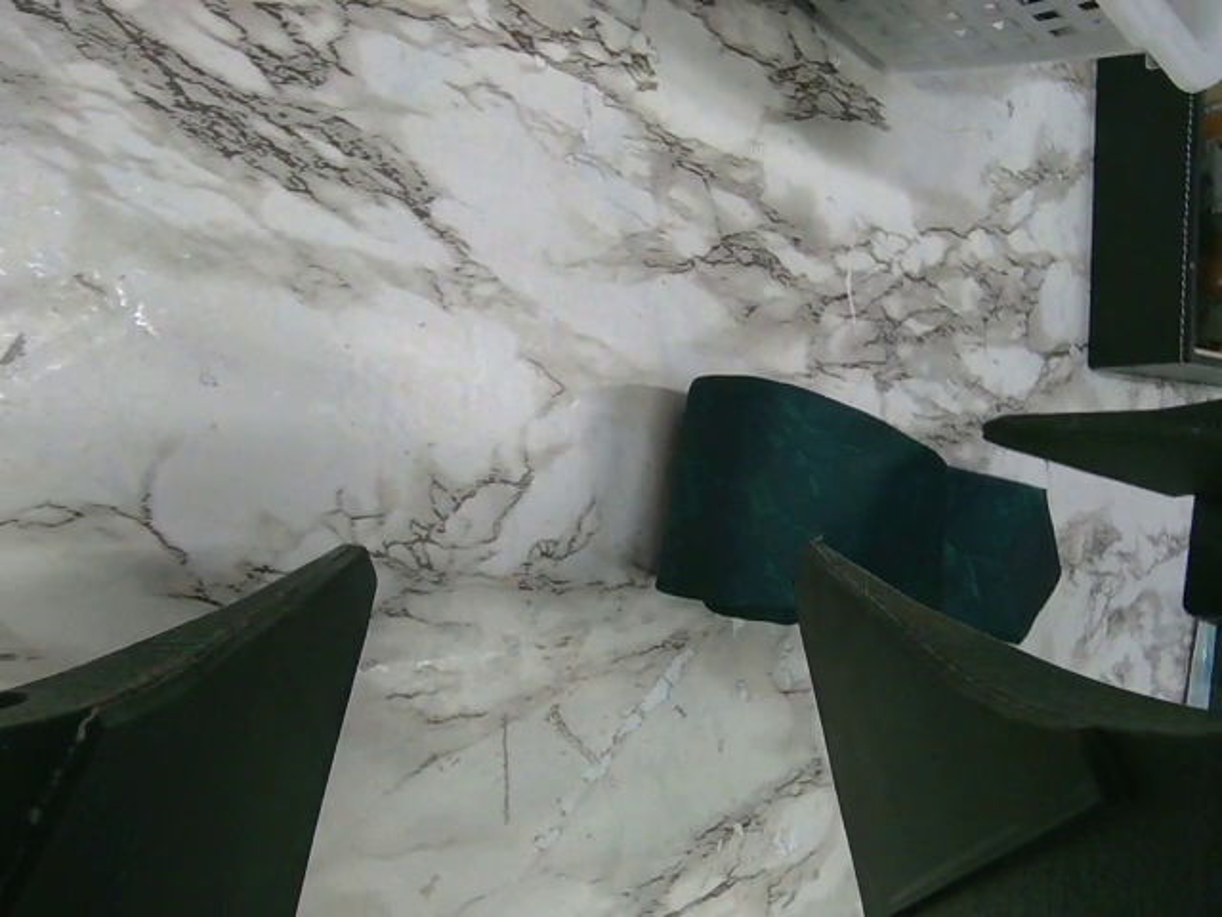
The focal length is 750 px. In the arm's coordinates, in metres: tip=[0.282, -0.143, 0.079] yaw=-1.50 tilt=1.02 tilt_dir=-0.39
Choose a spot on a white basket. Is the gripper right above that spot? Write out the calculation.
White basket: at (898, 33)
Going straight down, the gripper lands at: (448, 538)
Offset right in the picture ≈ 0.157 m
Offset up in the picture ≈ 0.174 m
Picture right, in the arm's axes = (cos(yaw), sin(yaw)) = (cos(-1.50), sin(-1.50)) = (0.071, -0.997)
Picture up, in the arm's axes = (-sin(yaw), cos(yaw)) = (0.997, 0.071)
Move = offset right × picture right + offset up × picture up = 0.157 × (0.071, -0.997) + 0.174 × (0.997, 0.071) = (0.185, -0.144) m
Target = tip + move = (0.282, -0.143) + (0.185, -0.144) = (0.467, -0.287) m
Length of the move = √(0.185² + (-0.144)²) = 0.234 m
Lined up (within 0.02 m)? 0.234 ≥ 0.02, so no
